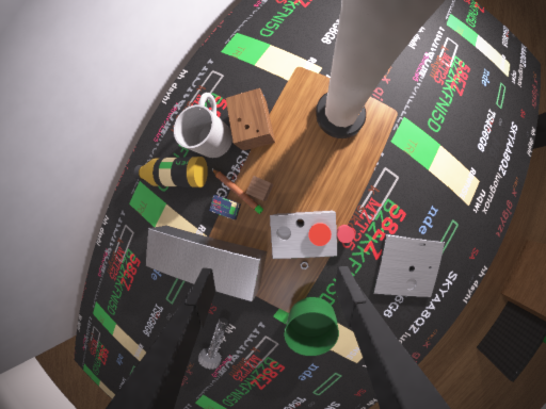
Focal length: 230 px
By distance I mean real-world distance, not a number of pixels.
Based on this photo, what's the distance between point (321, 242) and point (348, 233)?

0.063 meters

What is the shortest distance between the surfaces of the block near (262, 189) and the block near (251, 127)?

0.054 meters

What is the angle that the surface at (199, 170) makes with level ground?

89 deg

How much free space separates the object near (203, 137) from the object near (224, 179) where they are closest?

0.022 meters

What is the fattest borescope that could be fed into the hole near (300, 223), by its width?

0.014 meters

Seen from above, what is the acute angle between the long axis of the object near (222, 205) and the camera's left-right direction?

18 deg

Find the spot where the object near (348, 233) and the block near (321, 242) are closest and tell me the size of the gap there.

0.005 meters

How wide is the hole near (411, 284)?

0.023 meters

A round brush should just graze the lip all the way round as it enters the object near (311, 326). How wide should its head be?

0.088 meters

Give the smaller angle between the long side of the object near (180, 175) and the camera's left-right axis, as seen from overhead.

3 deg

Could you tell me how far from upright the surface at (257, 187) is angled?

90 deg

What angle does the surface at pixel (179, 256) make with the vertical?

90 deg

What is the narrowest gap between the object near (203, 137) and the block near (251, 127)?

0.015 meters

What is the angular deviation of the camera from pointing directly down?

9 deg

